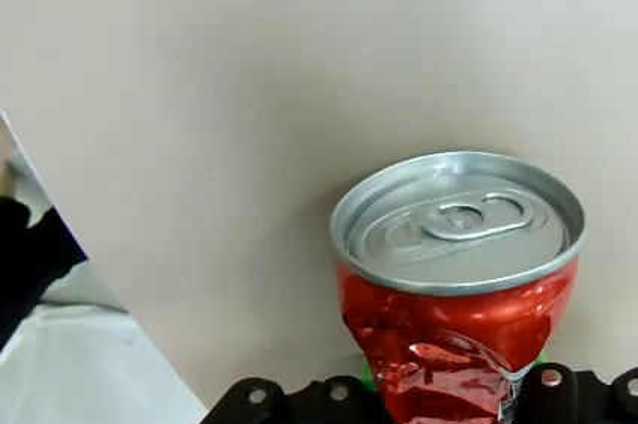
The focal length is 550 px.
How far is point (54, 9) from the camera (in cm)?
11.6
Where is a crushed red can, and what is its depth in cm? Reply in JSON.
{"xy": [462, 327], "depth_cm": 10.6}
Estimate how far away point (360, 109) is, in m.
0.130
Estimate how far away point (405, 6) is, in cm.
12.0
